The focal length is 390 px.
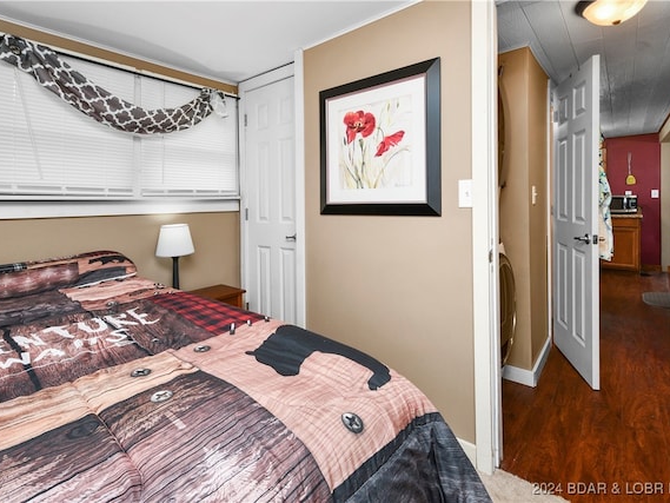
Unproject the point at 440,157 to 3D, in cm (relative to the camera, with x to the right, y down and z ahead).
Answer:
(52, -47, 196)

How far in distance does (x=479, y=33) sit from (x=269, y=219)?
190cm

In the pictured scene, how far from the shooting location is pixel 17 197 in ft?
6.98

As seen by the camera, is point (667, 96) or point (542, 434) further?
point (667, 96)

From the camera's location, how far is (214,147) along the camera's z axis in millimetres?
3110

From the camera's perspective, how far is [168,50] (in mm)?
2582

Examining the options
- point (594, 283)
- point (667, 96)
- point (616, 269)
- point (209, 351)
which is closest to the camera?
point (209, 351)

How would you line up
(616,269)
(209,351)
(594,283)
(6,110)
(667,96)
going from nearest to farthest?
(209,351)
(6,110)
(594,283)
(667,96)
(616,269)

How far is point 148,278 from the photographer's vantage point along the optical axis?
2788 millimetres

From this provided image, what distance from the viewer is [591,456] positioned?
1906 mm

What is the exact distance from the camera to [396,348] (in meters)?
2.20

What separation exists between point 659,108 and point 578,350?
384 centimetres

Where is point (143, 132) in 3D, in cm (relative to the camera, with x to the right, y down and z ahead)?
(-129, -80, 259)

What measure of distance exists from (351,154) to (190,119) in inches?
51.7

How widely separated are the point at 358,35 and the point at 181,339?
191cm

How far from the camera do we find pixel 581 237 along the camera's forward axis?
2647 millimetres

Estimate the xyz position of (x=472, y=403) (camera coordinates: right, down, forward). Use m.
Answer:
(0.67, 0.74, 1.93)

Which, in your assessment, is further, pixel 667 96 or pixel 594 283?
pixel 667 96

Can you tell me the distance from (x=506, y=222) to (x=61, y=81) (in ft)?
9.41

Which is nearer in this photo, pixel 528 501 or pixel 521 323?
pixel 528 501

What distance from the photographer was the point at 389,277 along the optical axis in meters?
2.21

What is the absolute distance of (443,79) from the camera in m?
1.93

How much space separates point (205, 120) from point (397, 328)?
2.15 m
